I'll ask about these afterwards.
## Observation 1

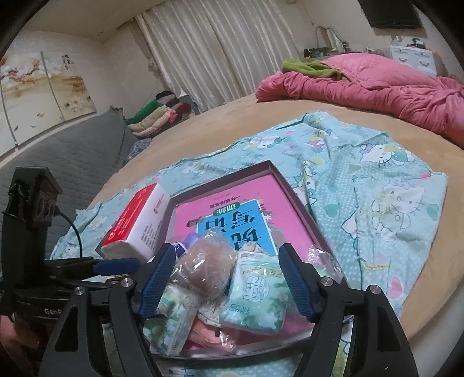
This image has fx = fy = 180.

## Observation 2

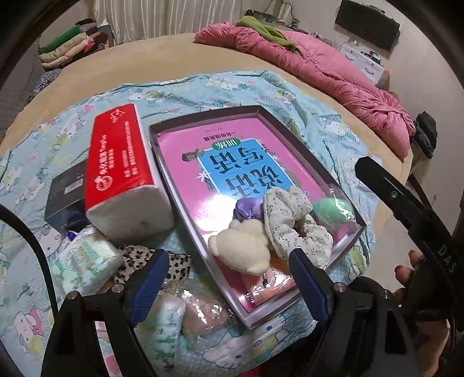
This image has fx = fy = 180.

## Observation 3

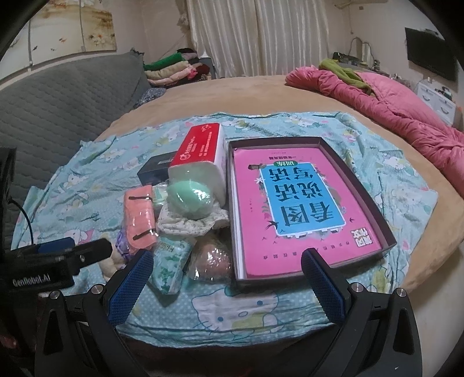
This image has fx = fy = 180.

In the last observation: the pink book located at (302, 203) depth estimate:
27.0 centimeters
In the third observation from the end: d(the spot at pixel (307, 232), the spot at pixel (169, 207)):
26.5 centimeters
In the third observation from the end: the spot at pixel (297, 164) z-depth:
34.1 centimeters
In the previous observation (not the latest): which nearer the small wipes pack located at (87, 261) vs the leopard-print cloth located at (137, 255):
the small wipes pack
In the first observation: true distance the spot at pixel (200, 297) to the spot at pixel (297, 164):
30.1 centimeters
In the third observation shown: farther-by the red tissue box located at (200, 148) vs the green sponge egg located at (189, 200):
6.3 centimeters
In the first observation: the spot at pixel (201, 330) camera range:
14.1 centimeters
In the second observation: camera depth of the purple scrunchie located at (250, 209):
19.4 centimeters
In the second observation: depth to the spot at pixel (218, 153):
26.9 centimeters
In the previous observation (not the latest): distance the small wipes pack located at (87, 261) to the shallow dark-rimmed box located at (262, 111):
37.0 centimeters
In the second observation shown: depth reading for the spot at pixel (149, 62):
49.0 centimeters
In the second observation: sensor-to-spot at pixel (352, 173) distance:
30.9 centimeters
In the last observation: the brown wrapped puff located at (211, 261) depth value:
18.9 centimeters
